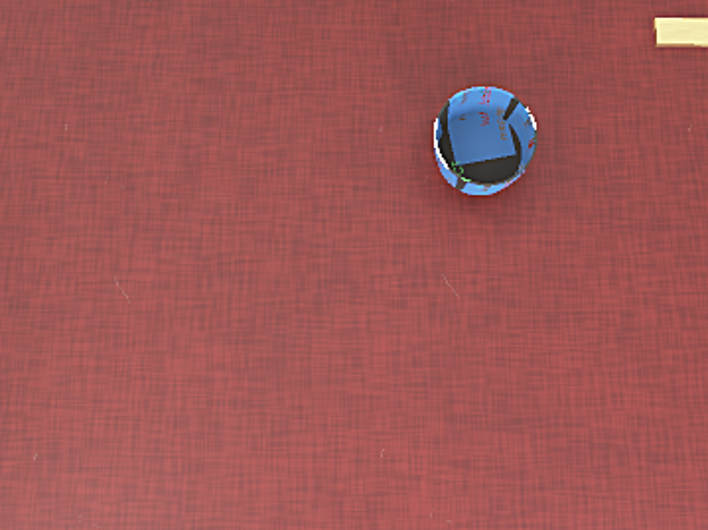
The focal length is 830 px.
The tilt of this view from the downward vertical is 10 degrees.
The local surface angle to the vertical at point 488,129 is 90 degrees.
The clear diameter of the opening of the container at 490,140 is 7 cm.
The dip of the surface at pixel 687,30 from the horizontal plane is 0 degrees.
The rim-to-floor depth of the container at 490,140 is 4 cm.
